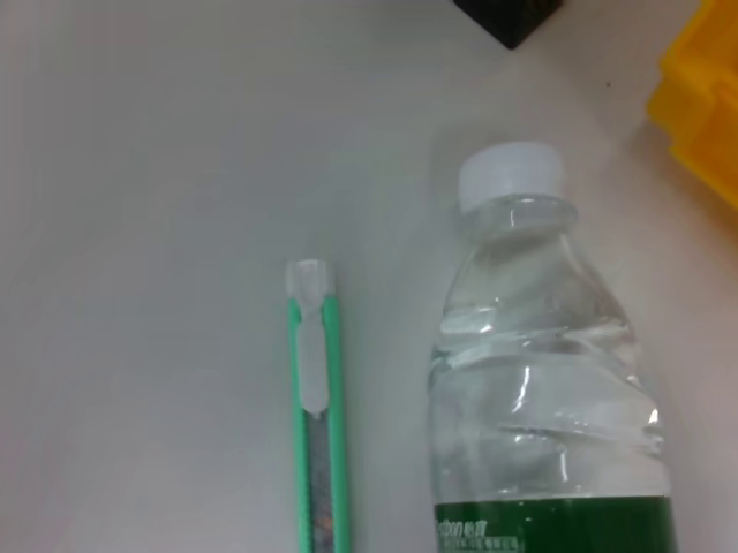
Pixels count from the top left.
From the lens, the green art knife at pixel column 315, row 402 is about eight inches away.
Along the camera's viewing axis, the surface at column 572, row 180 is nine inches out.
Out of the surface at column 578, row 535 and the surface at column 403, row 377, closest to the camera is the surface at column 578, row 535.
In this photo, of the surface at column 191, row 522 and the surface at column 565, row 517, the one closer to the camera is the surface at column 565, row 517.
